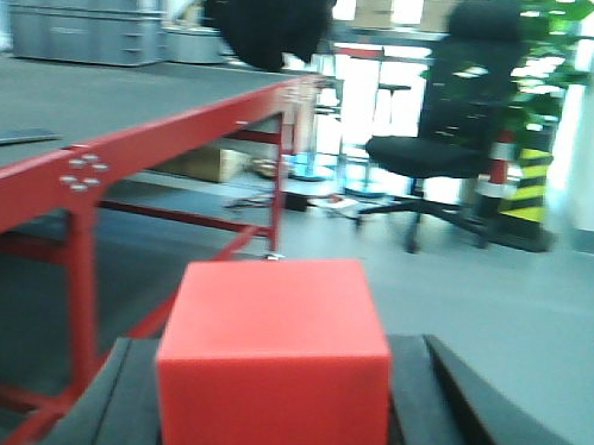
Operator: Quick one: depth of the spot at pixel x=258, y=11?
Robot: Maybe 2.627 m.
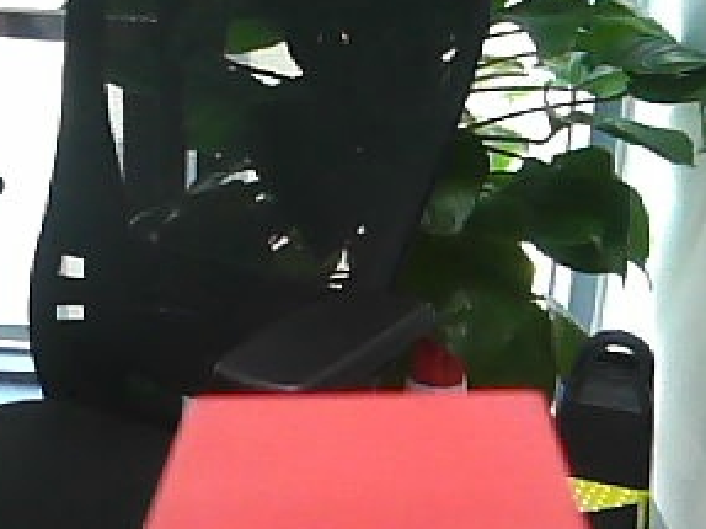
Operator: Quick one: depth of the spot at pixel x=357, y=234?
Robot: Maybe 1.156 m.
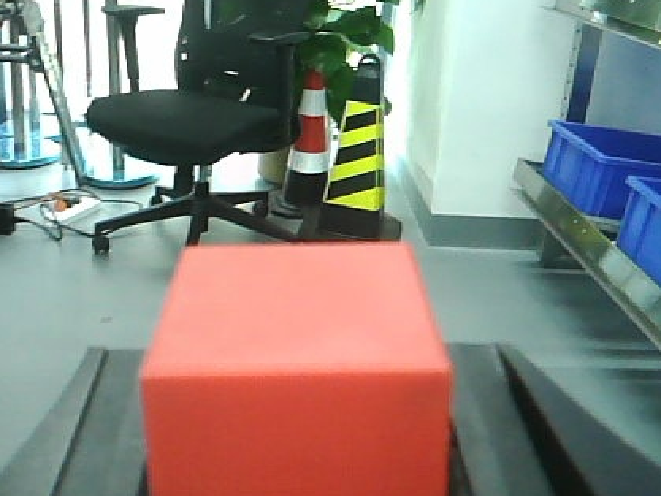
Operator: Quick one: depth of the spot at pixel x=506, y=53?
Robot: Maybe 2.314 m.
